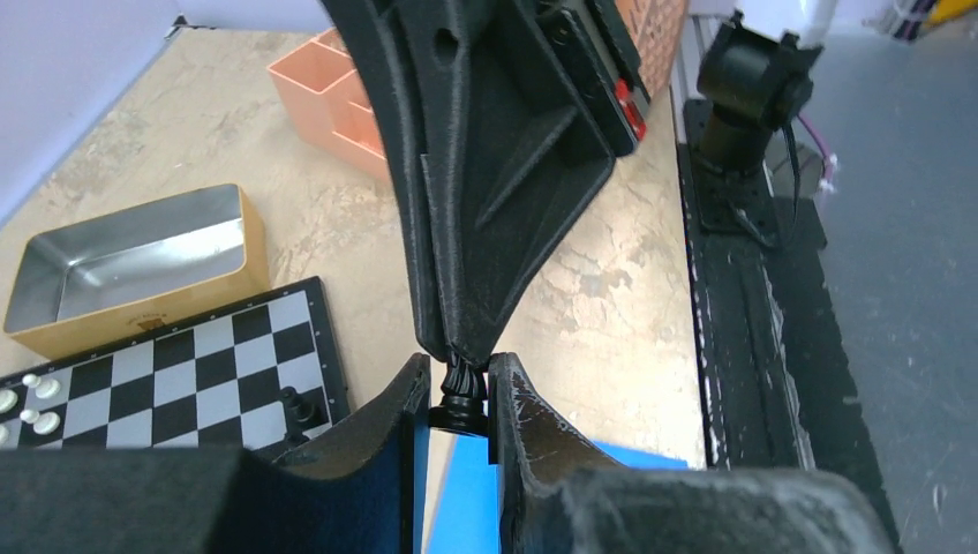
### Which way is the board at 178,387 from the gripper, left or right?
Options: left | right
left

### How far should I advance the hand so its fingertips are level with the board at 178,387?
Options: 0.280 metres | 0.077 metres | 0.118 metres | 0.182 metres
0.118 metres

